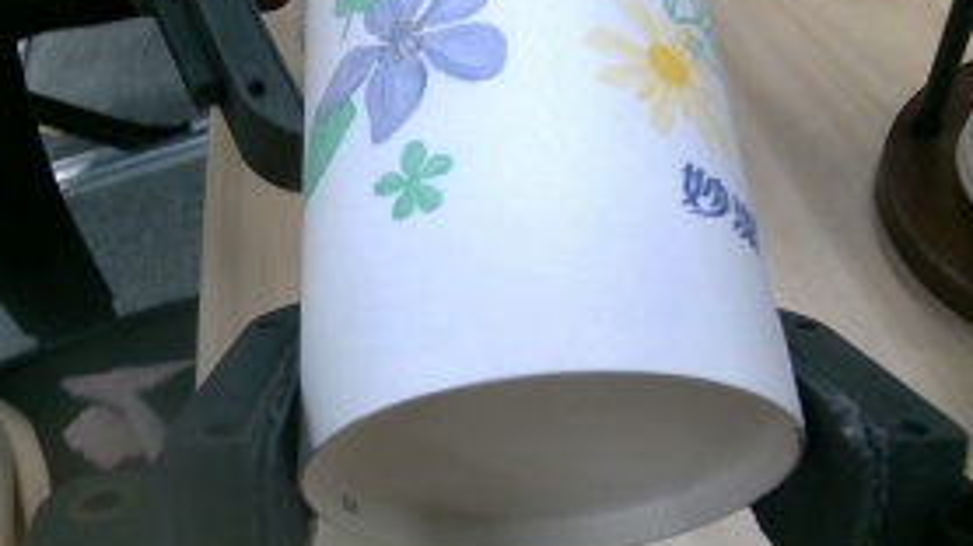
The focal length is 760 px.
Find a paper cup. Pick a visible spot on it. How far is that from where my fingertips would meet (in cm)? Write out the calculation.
Where the fingertips would meet: at (520, 369), depth ≈ 11.2 cm
Paper cup: at (551, 390), depth ≈ 6.1 cm
Forward = object depth - fingertip depth = 6.1 - 11.2 = -5.1 cm
Right of the fingertips ≈ -0.2 cm
Down from the fingertips ≈ -0.2 cm
Distance = sqrt(forward^2 + right^2 + down^2) = sqrt((-5.1)^2 + (-0.2)^2 + (-0.2)^2) = 5.1 cm
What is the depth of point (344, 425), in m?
0.064
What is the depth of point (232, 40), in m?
0.122
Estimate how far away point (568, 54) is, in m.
0.067
